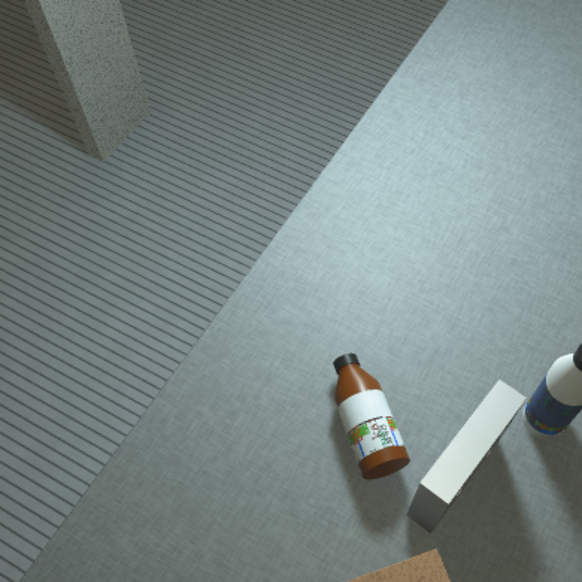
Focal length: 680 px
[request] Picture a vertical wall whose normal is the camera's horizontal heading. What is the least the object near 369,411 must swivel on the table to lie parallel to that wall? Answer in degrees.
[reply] 73
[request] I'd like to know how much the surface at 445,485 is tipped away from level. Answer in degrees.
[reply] 0
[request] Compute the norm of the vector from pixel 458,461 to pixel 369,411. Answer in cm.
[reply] 13.2
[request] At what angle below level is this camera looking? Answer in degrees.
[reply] 57
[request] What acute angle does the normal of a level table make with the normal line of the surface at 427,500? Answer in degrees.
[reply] 90
